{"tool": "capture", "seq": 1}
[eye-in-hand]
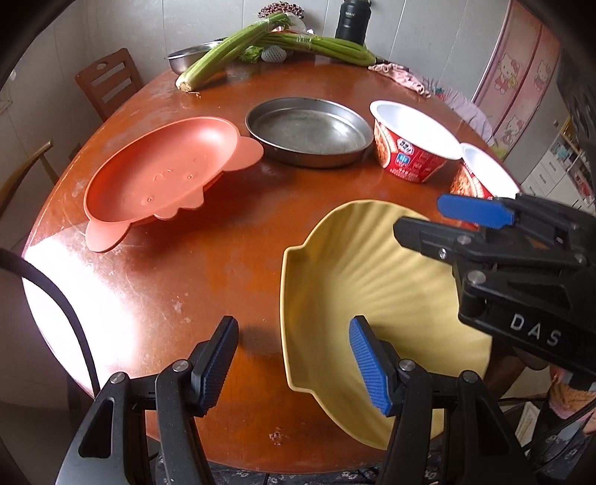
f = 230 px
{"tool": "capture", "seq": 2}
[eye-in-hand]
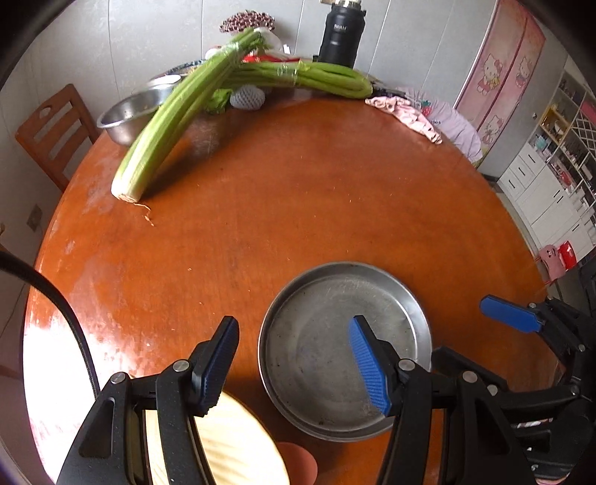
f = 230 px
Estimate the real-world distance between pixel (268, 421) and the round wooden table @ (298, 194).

22.0 cm.

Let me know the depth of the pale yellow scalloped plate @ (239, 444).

10.2 cm.

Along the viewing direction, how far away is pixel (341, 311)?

18.2 cm.

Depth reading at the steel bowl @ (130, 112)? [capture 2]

26.7 cm.

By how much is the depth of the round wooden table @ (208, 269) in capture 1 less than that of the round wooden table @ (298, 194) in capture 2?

10.1 cm.

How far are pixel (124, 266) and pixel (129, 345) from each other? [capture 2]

7.9 cm.

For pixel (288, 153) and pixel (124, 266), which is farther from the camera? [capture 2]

Pixel (288, 153).

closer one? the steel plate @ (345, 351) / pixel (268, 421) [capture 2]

Pixel (268, 421).

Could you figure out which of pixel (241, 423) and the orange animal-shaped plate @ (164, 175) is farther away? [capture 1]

The orange animal-shaped plate @ (164, 175).

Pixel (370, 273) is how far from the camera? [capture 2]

18.5 cm.

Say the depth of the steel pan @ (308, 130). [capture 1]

23.4 cm.

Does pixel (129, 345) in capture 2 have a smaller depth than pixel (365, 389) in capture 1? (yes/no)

No.

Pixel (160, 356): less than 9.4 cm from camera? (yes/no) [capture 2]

No.

